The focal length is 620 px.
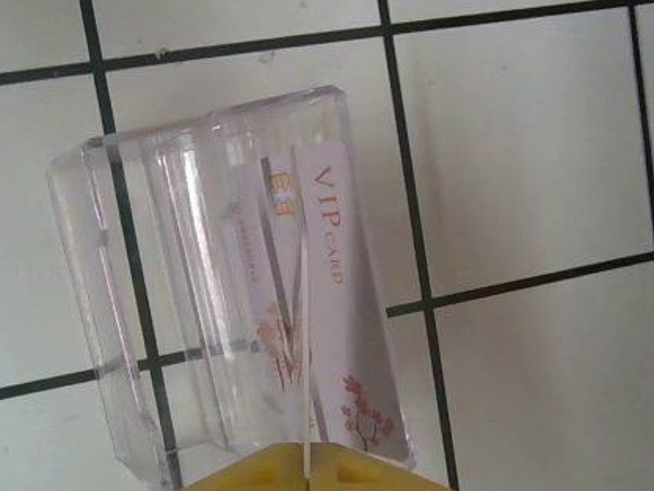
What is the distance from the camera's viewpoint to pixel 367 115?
0.22 m

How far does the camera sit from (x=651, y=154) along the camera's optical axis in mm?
250

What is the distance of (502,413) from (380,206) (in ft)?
0.31

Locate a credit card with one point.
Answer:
[305, 366]

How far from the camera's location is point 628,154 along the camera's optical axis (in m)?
0.25

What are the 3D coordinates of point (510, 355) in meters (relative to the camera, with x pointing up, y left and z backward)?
(-0.042, -0.070, -0.240)

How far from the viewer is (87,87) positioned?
197mm

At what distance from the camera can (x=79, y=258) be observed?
20.0cm

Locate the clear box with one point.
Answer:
(154,272)

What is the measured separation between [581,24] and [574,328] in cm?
11.7

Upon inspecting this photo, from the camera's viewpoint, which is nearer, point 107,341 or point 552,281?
point 107,341

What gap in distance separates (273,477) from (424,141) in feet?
0.55

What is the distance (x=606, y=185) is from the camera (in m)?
0.25

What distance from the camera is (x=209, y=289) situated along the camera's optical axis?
0.21 m

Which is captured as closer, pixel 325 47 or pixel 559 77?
pixel 325 47

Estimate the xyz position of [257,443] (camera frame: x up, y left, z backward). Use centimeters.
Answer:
(-7.0, 2.4, -21.7)

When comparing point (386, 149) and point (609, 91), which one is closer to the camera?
point (386, 149)

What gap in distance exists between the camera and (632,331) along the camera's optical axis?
253 mm

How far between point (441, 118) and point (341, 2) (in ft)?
0.18
